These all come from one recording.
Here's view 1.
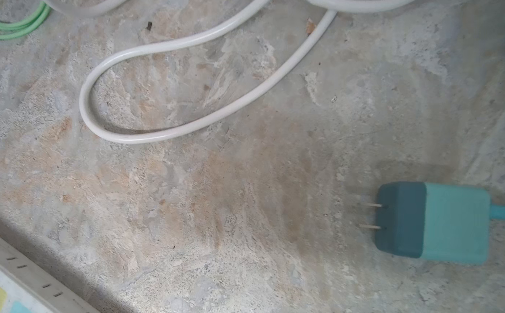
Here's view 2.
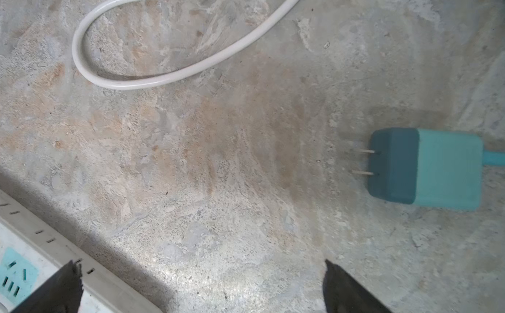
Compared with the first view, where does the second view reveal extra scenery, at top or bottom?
bottom
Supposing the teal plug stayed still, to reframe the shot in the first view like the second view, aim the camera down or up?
down
